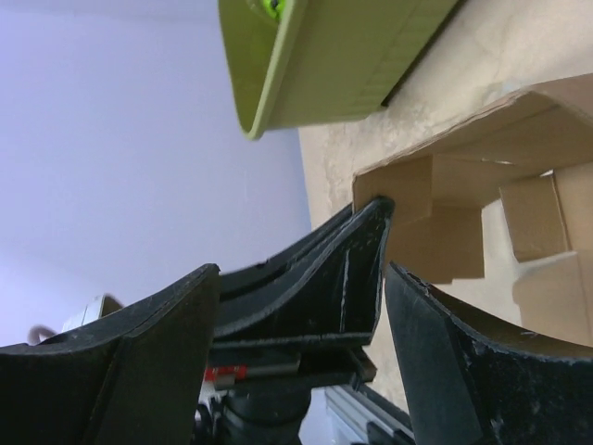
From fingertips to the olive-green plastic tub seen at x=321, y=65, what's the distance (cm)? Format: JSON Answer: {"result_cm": 22.8}
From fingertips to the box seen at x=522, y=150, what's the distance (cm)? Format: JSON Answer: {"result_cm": 14.9}
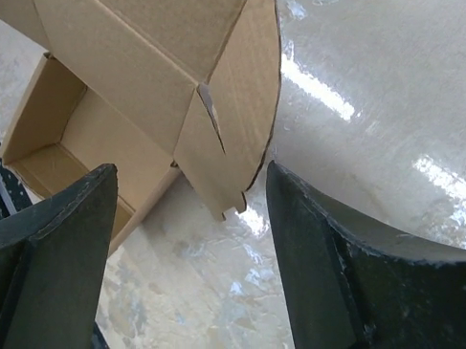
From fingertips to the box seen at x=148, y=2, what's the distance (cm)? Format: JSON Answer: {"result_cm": 6.6}
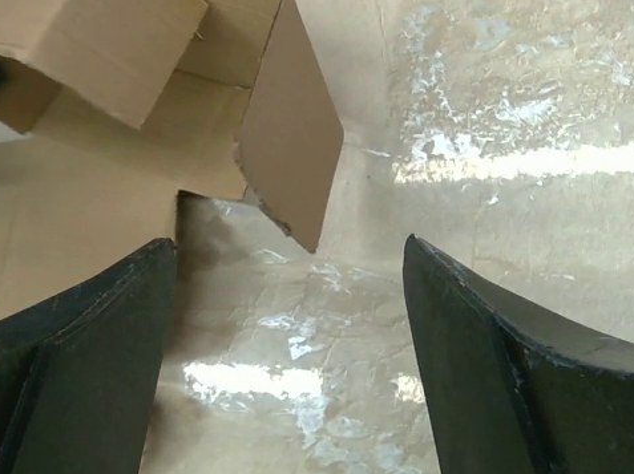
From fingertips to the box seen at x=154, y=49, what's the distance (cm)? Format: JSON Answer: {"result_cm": 8.3}
